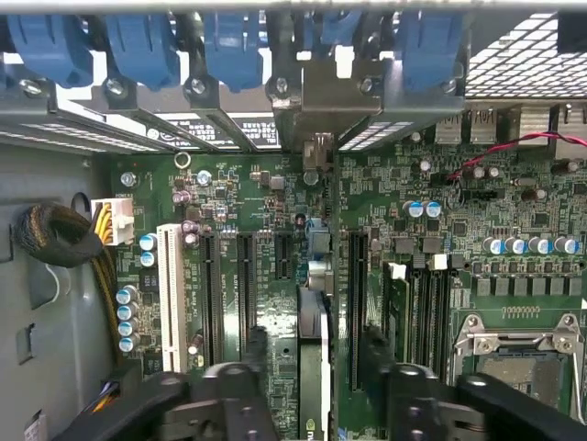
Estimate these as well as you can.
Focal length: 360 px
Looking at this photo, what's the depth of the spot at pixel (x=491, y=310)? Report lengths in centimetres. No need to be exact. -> 21 cm from the camera.
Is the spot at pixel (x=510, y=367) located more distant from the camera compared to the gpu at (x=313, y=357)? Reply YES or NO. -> YES.
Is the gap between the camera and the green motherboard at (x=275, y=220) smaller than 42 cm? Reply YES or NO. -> YES.
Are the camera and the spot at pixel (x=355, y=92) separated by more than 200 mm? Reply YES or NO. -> NO.
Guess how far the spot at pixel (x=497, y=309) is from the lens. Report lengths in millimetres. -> It's 205 mm away.
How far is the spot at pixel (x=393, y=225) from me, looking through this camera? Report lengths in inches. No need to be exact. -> The camera is 8 in from the spot at pixel (x=393, y=225).
